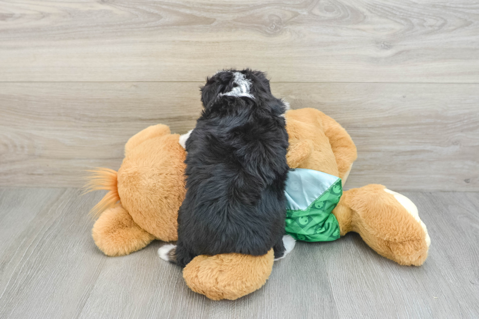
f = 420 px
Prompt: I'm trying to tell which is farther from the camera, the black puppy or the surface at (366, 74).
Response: the surface at (366, 74)

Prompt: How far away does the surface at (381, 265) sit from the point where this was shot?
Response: 69.2 cm

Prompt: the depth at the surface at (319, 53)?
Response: 78.8 cm

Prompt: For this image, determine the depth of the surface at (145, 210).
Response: 71.1 cm

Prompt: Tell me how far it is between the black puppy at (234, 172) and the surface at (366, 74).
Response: 36.4 cm

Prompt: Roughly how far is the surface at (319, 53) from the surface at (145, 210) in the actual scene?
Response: 42.5 cm

